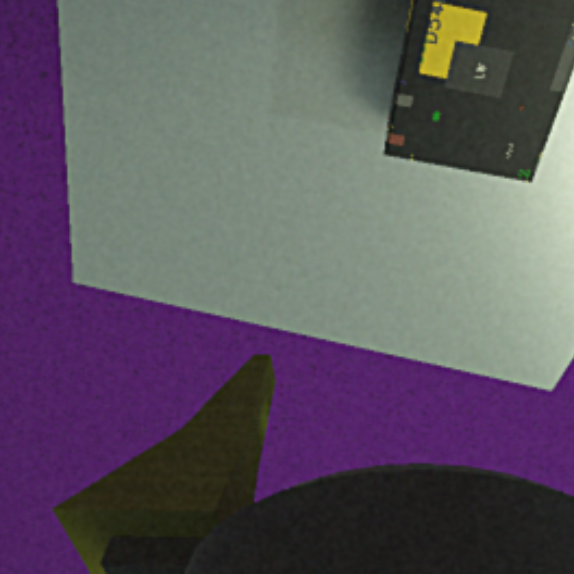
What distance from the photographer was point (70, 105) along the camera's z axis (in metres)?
0.250

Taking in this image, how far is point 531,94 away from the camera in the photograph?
19.4cm

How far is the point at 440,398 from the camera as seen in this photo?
12.39 inches

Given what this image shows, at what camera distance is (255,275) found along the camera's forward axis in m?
0.284

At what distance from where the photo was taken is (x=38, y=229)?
11.35 inches

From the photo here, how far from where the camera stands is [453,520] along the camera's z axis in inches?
3.10

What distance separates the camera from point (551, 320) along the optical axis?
0.274 m
